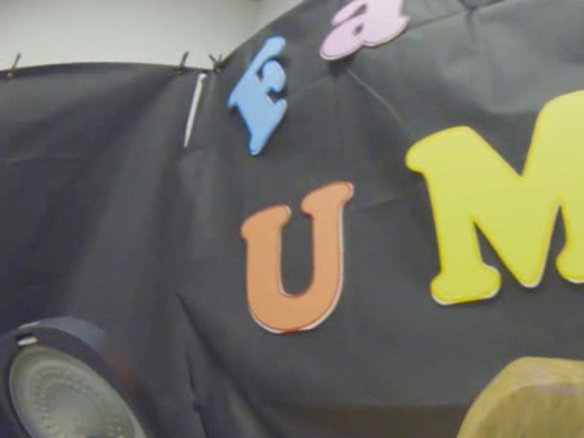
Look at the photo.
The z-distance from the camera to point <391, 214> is 0.738 m.
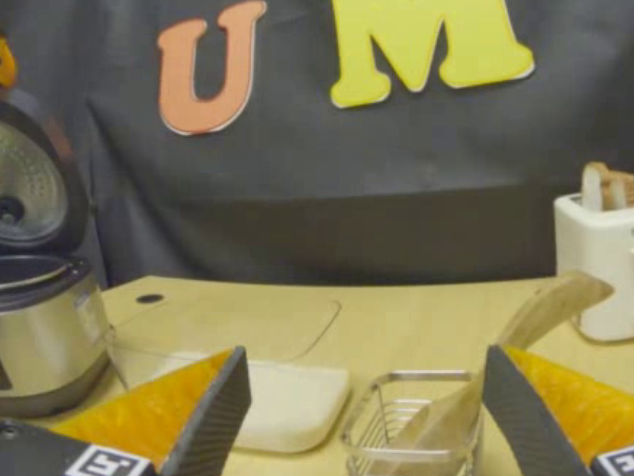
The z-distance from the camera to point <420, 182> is 0.741 m.
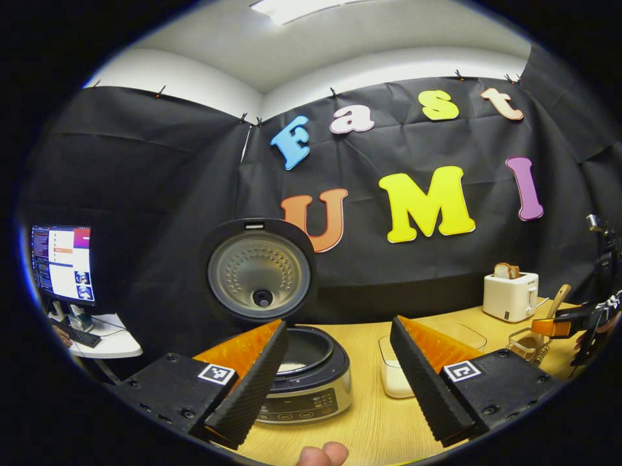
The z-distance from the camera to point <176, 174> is 0.785 m.
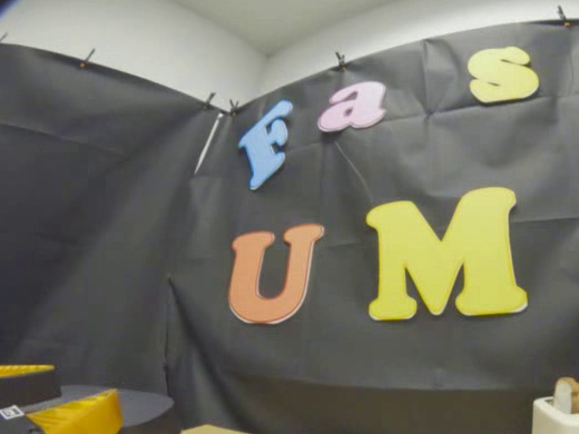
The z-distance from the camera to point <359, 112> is 1.122 m.
